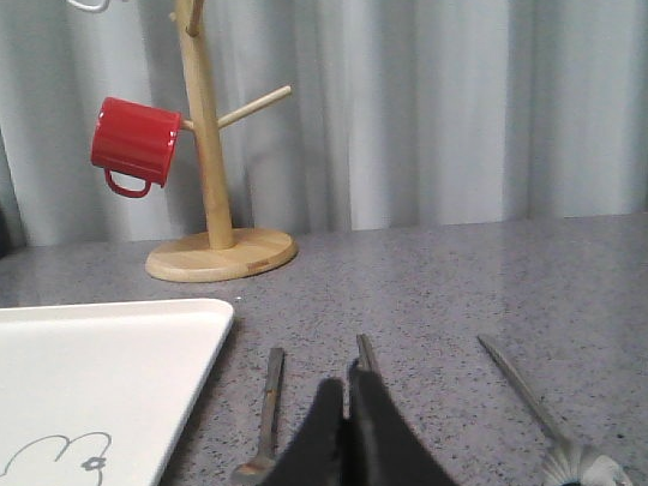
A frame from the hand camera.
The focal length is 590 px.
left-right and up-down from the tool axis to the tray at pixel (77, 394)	16.3 cm to the left / 13.2 cm down
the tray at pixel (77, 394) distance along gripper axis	20.8 cm
